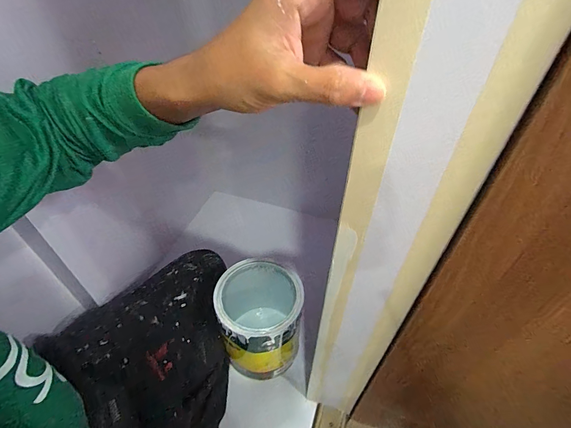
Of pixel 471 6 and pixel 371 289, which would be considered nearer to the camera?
pixel 471 6

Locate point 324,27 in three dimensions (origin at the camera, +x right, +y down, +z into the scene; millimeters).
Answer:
(25, -121, 206)

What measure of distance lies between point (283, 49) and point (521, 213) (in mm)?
185

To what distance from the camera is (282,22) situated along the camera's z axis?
0.182m

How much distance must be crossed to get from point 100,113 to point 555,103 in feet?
1.073

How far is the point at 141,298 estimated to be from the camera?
0.633m

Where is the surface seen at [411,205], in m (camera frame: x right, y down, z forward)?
(0.095, -0.007, 0.239)

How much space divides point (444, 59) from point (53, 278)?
0.772 m

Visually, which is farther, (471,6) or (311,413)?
(311,413)

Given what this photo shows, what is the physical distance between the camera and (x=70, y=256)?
67.4 centimetres

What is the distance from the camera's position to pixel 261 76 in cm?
18.9

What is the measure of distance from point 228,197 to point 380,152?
854 mm

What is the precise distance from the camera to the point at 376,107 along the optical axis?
19.8cm

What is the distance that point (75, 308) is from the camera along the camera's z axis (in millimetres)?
687

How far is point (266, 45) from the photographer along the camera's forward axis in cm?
18.7

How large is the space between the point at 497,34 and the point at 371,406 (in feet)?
2.028

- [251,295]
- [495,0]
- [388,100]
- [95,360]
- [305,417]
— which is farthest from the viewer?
[251,295]

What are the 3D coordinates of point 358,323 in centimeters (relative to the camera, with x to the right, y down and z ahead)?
(8.9, 13.3, 38.8)

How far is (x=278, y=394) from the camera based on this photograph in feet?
2.104

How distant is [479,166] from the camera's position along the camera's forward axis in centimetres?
20.3

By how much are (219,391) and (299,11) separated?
2.077 ft

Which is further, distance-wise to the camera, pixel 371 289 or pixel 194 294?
pixel 194 294

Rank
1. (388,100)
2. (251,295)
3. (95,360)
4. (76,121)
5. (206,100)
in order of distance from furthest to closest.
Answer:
(251,295) → (95,360) → (76,121) → (206,100) → (388,100)
